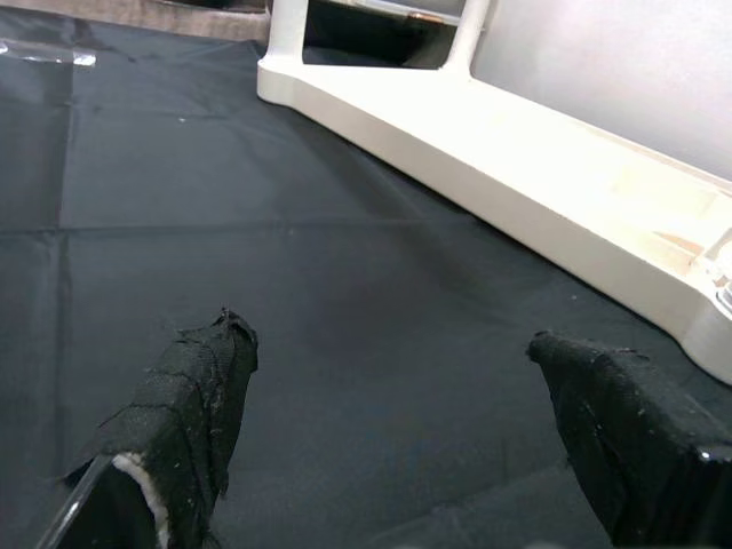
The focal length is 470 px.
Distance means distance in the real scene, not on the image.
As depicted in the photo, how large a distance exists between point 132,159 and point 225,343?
12.50 inches

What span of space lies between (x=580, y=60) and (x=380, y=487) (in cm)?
78.3

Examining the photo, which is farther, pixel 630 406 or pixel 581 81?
pixel 581 81

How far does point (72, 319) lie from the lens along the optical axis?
8.15 inches

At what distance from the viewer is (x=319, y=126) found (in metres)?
0.498

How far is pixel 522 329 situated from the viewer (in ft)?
0.898

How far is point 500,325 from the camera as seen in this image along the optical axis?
27.2cm

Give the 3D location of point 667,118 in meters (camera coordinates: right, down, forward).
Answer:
(0.421, -0.224, 0.638)

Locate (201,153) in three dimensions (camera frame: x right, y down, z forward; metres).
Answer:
(-0.139, -0.102, 0.380)

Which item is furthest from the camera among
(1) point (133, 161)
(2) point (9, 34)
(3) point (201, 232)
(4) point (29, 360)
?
(2) point (9, 34)

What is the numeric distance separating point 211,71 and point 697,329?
1.930 ft

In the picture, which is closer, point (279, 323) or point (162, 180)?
point (279, 323)

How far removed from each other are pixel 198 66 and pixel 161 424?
0.635 meters

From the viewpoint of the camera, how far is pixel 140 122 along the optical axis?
0.407 metres

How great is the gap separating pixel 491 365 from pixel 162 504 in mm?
201

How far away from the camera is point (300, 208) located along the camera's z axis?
0.338 m

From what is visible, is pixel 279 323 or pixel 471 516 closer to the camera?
pixel 471 516

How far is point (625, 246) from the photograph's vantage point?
1.041 ft

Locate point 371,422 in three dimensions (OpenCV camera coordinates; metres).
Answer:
(0.001, 0.062, 0.195)

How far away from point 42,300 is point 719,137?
0.741 m

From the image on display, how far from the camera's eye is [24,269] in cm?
22.7

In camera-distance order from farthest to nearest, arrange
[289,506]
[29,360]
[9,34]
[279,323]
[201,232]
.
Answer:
[9,34] → [201,232] → [279,323] → [29,360] → [289,506]

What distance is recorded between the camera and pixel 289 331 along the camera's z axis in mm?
231
